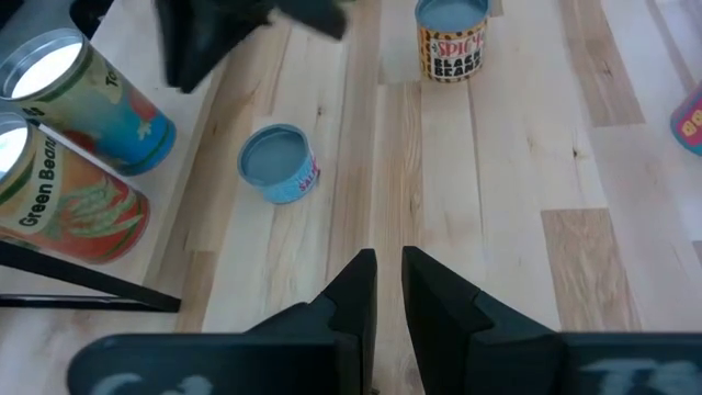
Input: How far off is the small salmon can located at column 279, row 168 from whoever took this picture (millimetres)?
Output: 313 millimetres
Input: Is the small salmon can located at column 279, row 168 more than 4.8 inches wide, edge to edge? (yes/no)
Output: no
